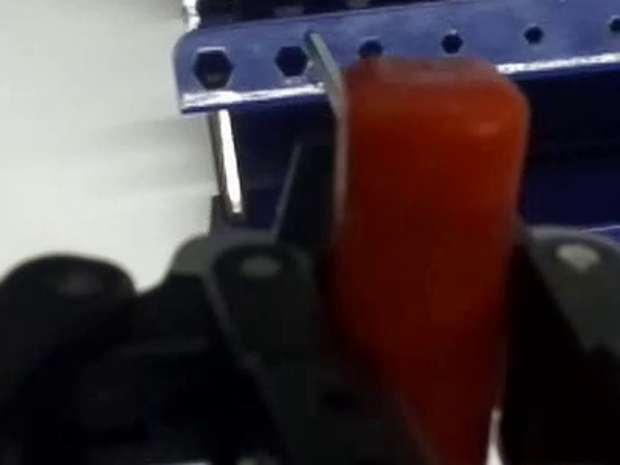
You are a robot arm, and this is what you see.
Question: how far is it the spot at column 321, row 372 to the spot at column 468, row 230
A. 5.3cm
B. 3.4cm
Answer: B

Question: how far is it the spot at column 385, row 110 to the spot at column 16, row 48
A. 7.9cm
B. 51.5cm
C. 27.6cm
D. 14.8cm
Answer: C

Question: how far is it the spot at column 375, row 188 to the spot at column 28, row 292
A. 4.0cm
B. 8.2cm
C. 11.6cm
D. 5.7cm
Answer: A

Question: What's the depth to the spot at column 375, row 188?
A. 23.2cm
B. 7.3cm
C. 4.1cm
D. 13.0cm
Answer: D

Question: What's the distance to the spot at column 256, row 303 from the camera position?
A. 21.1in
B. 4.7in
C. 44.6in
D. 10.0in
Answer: B

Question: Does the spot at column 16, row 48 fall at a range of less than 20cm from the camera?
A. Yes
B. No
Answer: B

